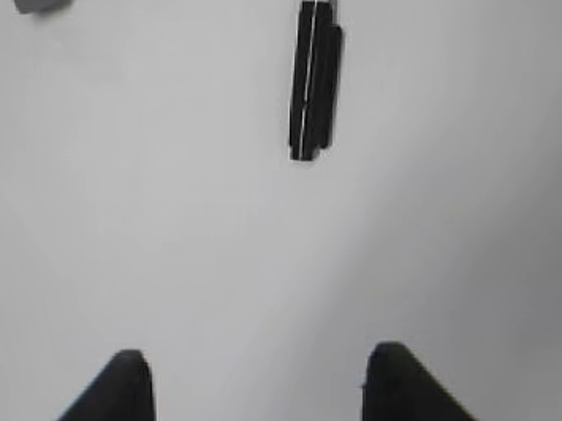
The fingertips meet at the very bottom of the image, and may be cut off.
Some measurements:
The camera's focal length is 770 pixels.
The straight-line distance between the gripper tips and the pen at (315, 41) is 6 in.
